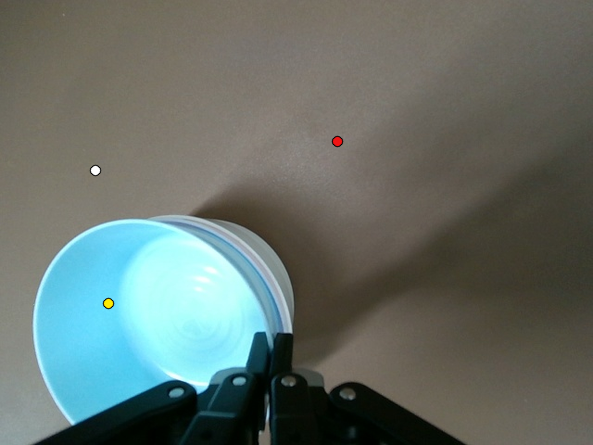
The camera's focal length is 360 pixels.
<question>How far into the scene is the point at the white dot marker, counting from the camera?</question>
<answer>roughly 24.3 centimetres</answer>
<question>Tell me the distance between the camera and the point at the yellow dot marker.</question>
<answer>roughly 19.7 centimetres</answer>
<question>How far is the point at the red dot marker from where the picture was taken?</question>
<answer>roughly 19.7 centimetres</answer>
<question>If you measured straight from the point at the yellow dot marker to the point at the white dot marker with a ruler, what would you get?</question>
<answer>roughly 9.9 centimetres</answer>
